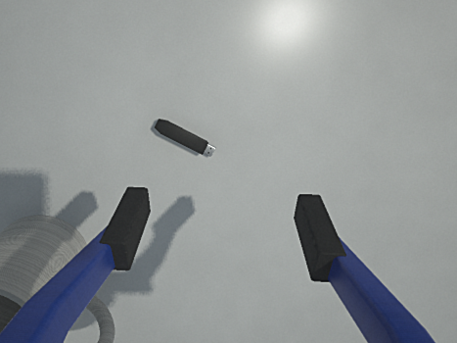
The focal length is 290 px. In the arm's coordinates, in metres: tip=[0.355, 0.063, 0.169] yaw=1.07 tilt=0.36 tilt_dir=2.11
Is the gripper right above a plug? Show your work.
Plug: at (184, 137)
Where the gripper would land: (200, 157)
Offset right in the image ≈ -0.013 m
Offset up in the image ≈ 0.017 m
Image right, in the arm's axes = (cos(yaw), sin(yaw)) = (cos(1.07), sin(1.07)) = (0.480, 0.877)
Image up, in the arm's axes = (-sin(yaw), cos(yaw)) = (-0.877, 0.480)
Move = offset right × image right + offset up × image up = -0.013 × (0.480, 0.877) + 0.017 × (-0.877, 0.480) = (-0.021, -0.003) m
Goal = tip + move = (0.355, 0.063) + (-0.021, -0.003) = (0.334, 0.060) m
Distance to move = √((-0.021)² + (-0.003)²) = 0.021 m
Lined up (within 0.02 m)? 0.021 ≥ 0.02, so no
